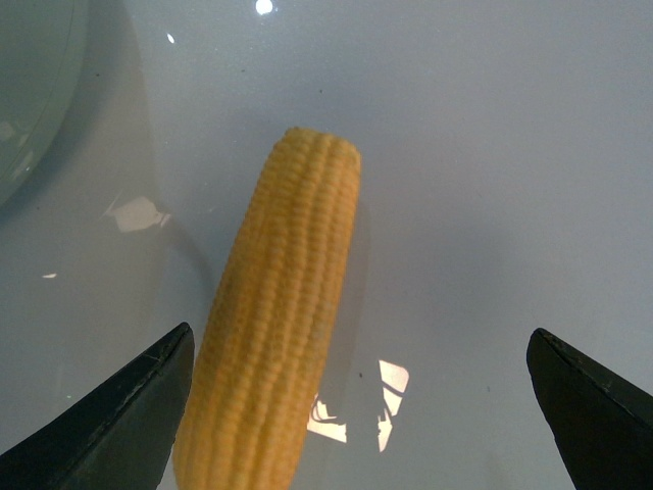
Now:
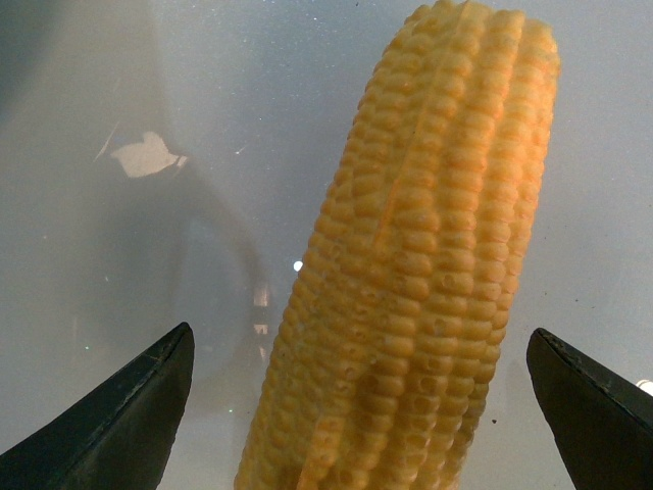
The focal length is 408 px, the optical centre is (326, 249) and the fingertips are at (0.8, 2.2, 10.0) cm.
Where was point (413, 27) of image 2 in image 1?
[283, 139]
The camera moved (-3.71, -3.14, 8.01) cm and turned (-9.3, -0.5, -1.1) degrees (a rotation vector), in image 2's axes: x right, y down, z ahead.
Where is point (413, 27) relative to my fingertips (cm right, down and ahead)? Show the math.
Same point in image 1: (283, 139)
Lens distortion: small
With the camera's turn undone = (283, 139) rotated by (9.3, 0.5, 1.1) degrees = (287, 63)
Shift in x = 287 - 413 = -126 px
Pixels from centre = 287 - 326 = -39 px
Depth = (focal length · move right - pixels from centre · move ahead) / shift = (408 · (-3.71) - (-39) · 8.01) / (-126) = (-1513.68 - (-312.39)) / (-126) = -1201.29 / (-126) = 9.5 cm
Right of the camera = (x - centre x) · depth / focal length = (413 - 326) · 9.5 / 408 = 2.0 cm
Down from the camera = (y - centre y) · depth / focal length = (27 - 249) · 9.5 / 408 = -5.2 cm
From the fingertips = (right, down, depth) - fingertips = (2.0, -5.2, 9.5) - (0.8, 2.2, 10.0) = (1.2, -7.4, -0.5) cm
Would closing now pinch that exact spot? no
